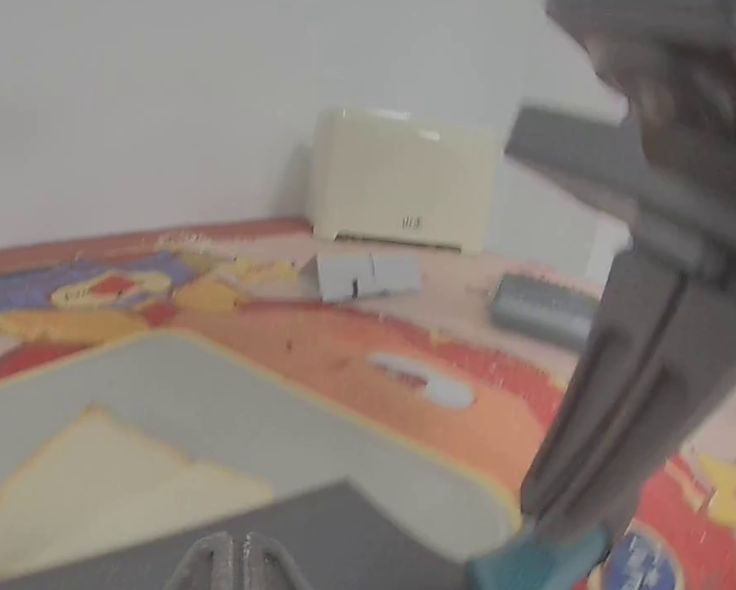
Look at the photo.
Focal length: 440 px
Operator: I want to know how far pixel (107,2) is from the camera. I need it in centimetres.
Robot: 34.5
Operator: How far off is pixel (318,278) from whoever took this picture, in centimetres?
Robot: 32.5
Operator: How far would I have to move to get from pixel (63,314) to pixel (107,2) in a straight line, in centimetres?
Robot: 35.0
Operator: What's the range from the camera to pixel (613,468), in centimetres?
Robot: 9.9
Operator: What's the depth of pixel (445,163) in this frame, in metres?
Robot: 0.541
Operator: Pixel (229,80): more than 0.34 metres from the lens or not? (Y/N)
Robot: Y
